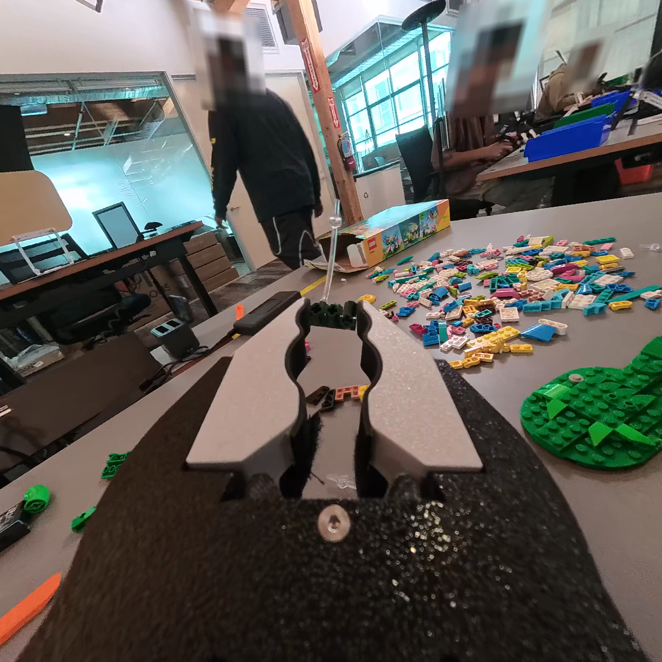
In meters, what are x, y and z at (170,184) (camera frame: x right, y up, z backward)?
(-1.974, 1.801, -3.409)

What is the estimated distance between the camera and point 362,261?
57.9 centimetres

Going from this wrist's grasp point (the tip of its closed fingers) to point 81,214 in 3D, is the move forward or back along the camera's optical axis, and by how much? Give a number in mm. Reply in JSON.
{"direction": "forward", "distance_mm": 2740}

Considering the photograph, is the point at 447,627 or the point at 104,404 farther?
the point at 104,404

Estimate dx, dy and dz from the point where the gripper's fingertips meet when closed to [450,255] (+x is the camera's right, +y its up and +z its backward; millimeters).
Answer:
(211, 118, -338)

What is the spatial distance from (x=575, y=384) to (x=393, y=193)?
4813mm

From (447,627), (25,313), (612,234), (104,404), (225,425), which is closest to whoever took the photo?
(447,627)

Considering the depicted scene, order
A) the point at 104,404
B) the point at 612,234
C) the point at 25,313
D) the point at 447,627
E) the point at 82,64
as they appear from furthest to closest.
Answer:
the point at 82,64 > the point at 25,313 > the point at 104,404 > the point at 612,234 > the point at 447,627

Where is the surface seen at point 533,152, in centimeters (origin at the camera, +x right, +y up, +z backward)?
(99.4, 87.2, -136.1)

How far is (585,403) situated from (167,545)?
23.5 centimetres

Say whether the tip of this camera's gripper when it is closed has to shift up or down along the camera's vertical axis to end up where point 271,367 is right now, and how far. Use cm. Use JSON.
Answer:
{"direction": "down", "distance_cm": 2.7}

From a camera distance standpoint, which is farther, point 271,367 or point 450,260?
point 450,260

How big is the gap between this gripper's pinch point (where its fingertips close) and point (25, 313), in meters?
1.66

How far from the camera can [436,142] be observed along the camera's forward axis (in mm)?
1656

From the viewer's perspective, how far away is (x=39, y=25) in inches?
97.57

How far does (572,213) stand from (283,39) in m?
5.51

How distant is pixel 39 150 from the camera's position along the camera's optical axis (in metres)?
2.64

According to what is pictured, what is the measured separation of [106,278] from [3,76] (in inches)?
109.47

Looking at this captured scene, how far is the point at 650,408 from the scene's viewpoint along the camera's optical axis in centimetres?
17.0

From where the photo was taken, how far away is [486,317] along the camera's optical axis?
1.009 feet

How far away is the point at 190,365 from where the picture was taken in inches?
17.34

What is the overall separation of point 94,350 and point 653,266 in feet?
2.48

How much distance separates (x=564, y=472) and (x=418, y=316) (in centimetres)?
22.4

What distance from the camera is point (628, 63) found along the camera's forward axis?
408.0 cm

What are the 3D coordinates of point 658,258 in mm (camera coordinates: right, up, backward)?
(364, 81, -309)

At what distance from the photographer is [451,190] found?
1.90 meters
